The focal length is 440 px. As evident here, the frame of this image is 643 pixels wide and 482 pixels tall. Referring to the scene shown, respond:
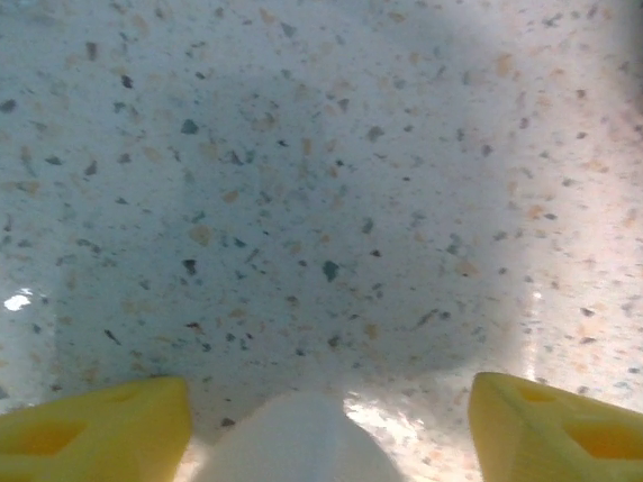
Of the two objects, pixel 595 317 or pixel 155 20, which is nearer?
pixel 155 20

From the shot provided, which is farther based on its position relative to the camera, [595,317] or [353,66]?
[595,317]

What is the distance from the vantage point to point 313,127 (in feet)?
0.269

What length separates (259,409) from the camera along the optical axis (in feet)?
0.309

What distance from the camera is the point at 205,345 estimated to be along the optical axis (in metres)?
0.089

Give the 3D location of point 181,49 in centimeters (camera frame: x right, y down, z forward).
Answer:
(-2.4, -3.3, 7.5)

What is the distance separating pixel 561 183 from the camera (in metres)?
0.094

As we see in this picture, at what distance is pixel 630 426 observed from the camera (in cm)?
6.7

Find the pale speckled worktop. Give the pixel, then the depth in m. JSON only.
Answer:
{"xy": [320, 166], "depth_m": 0.084}

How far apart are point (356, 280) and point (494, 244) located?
0.031 meters

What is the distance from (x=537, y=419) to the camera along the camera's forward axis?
0.225 ft

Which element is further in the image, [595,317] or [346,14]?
[595,317]

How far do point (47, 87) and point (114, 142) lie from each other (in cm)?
1.4

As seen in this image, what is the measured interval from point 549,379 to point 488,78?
7.2 centimetres

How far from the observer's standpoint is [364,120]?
0.274 feet

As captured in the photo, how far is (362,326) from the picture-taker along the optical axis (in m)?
0.094

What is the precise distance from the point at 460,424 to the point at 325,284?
1.94 inches

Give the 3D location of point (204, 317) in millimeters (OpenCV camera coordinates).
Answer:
(-23, 15, 87)
